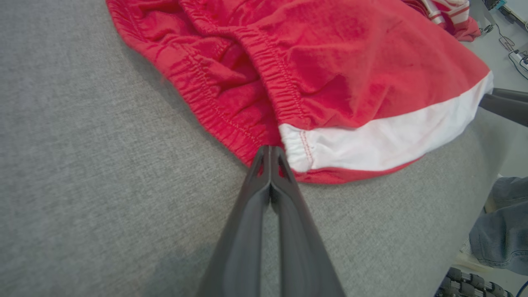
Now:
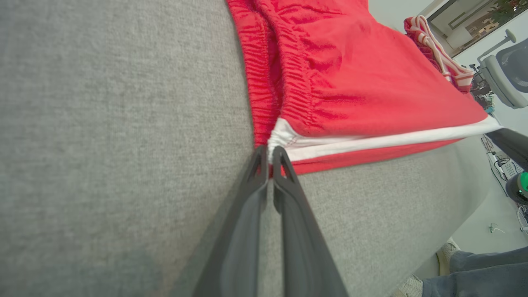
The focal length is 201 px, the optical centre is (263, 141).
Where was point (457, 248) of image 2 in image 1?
[498, 176]
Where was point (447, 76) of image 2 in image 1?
[436, 17]
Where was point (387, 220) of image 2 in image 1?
[387, 272]
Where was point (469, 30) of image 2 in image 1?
out of view
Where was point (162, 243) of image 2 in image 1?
out of view
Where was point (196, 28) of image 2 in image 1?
[62, 172]
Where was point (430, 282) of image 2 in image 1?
[475, 226]
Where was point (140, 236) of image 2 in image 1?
out of view
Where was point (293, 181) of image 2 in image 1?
on the gripper
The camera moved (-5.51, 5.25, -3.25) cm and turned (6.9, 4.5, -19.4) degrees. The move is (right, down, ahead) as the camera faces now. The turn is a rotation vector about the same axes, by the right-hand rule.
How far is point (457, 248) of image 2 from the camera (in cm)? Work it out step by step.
Match in image 1: (498, 176)
Lens distortion: too large to triangulate
Estimated depth: about 66.5 cm
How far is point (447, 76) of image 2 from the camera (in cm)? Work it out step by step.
Match in image 1: (436, 17)
Lens distortion: too large to triangulate
Estimated depth: about 29.3 cm
